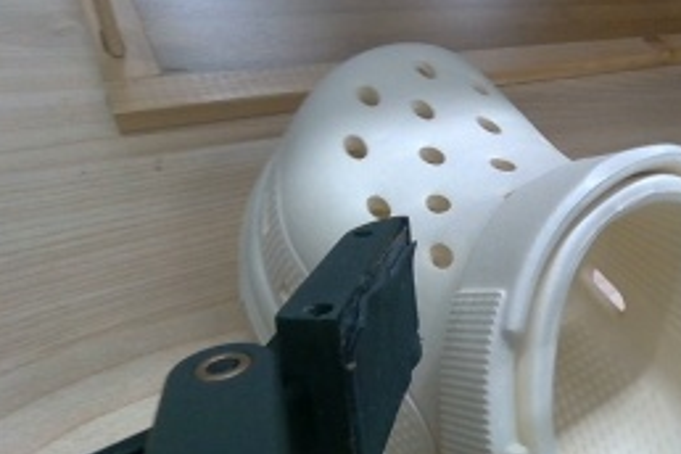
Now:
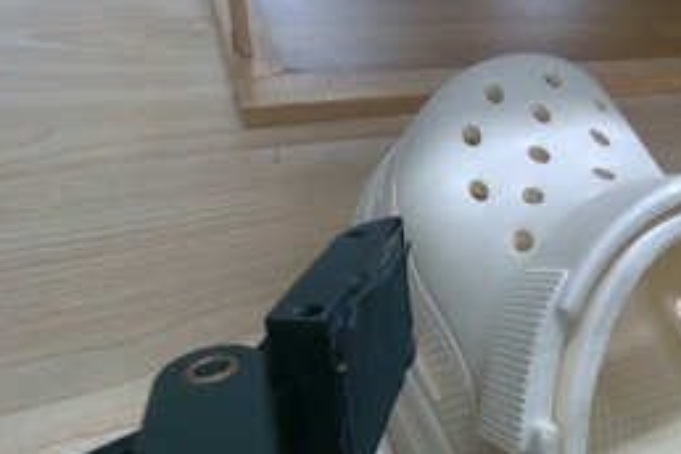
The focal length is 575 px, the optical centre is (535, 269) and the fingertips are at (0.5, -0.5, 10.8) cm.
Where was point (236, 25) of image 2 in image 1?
[103, 21]
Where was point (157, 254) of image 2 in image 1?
[17, 280]
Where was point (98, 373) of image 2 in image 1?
out of view
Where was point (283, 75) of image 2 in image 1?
[163, 75]
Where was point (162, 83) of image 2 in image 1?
[19, 88]
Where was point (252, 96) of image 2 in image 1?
[126, 99]
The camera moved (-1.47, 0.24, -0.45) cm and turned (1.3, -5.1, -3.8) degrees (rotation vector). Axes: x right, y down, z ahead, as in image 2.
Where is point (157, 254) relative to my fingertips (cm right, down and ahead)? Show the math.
Same point in image 1: (17, 280)
Lens distortion: small
Corrected for the turn = (17, 280) rotated by (-1.3, 5.1, 3.8) degrees = (103, 261)
Disparity in x = 103 - 157 = -54 px
Pixels from centre = 103 - 535 = -432 px
Depth = (focal length · move right - pixels from centre · move ahead) / disparity = (575 · (-1.47) - (-432) · (-0.45)) / (-54) = (-845.25 - 194.4) / (-54) = -1039.65 / (-54) = 19.3 cm
Right of the camera = (x - centre x) · depth / focal length = (157 - 535) · 19.3 / 575 = -12.7 cm
Down from the camera = (y - centre y) · depth / focal length = (254 - 269) · 19.3 / 575 = -0.5 cm
From the fingertips = (right, down, depth) - fingertips = (-12.7, -0.5, 19.3) - (0.5, -0.5, 10.8) = (-13.2, 0.0, 8.5) cm
Is that point where the fingertips would close? no
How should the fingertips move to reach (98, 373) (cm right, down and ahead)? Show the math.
Same point in image 1: out of view, so can't triangulate
Depth ≈ 16.5 cm
Right of the camera ≈ -12.7 cm
Down from the camera ≈ 3.0 cm
From the fingertips = (right, down, depth) - fingertips = (-12.7, 3.0, 16.5) - (0.5, -0.5, 10.8) = (-13.2, 3.5, 5.7) cm
Is that point where the fingertips would close? no
